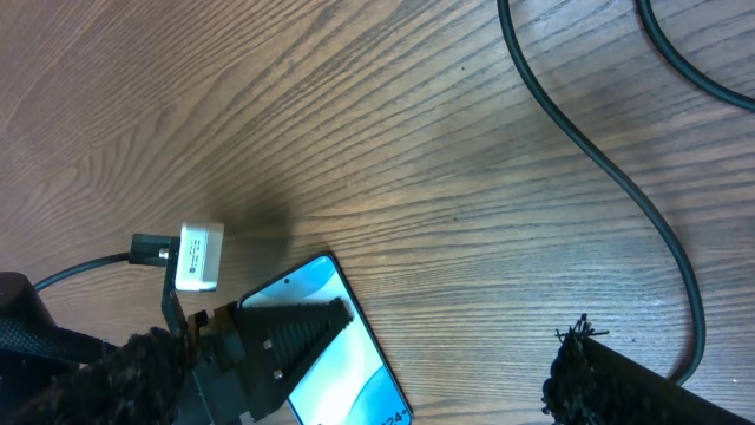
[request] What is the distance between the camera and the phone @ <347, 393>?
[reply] About 288 millimetres from the camera.
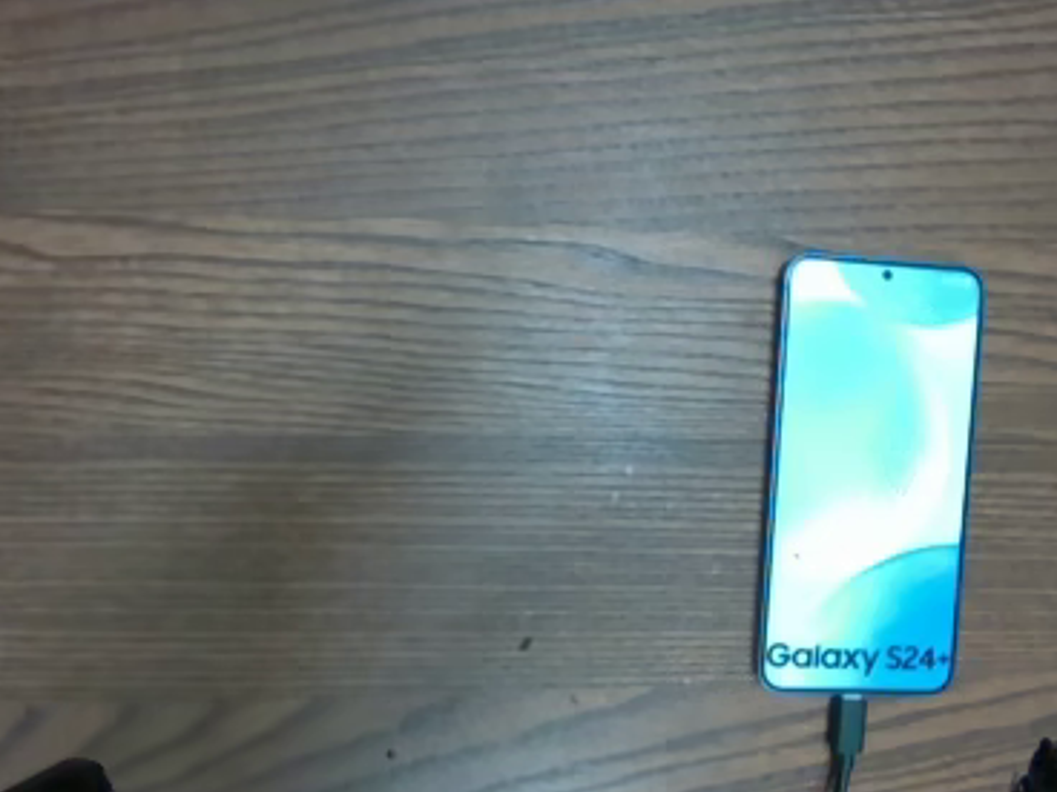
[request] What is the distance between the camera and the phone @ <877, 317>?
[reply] About 334 millimetres from the camera.
